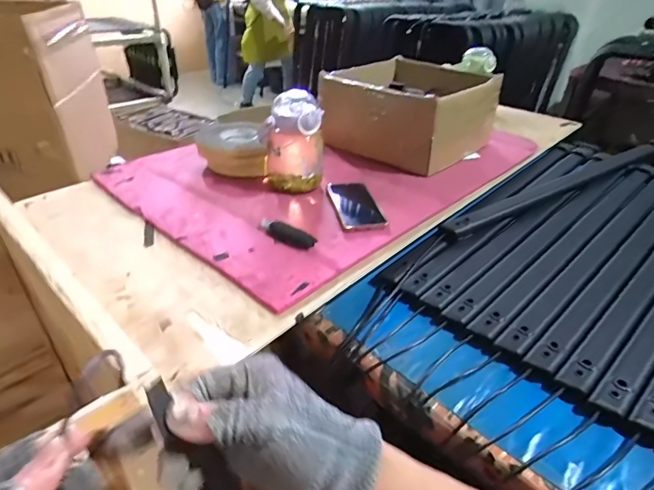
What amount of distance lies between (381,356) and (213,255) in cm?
29.5

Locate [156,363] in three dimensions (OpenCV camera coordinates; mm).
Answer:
(-195, 136, 483)

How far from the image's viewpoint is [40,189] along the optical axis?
114.1 cm

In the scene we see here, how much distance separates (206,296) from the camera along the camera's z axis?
1.893ft

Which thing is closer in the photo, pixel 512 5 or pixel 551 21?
pixel 551 21

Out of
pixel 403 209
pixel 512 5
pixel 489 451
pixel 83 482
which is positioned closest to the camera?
pixel 83 482

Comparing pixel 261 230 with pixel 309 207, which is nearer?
pixel 261 230

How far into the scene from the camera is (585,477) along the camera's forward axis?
0.440 meters

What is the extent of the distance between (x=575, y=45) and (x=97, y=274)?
2.714m

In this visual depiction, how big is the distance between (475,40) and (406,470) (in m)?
1.727

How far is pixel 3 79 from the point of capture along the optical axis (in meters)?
0.988

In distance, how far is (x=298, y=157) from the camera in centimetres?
77.1

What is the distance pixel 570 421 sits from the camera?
49.8 cm

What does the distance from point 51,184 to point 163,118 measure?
1410 millimetres

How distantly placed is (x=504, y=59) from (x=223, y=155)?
181.7 centimetres

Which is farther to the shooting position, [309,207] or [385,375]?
[309,207]

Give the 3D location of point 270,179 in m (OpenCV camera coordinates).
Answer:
(-0.113, -0.130, 0.837)

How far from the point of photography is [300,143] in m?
0.755

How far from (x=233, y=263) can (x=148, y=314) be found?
0.451 ft

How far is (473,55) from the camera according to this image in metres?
1.207

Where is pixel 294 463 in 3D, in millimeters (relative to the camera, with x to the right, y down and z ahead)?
(-19, 123, 237)

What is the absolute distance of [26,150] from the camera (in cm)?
108.3

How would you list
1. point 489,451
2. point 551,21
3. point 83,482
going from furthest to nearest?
point 551,21 → point 489,451 → point 83,482
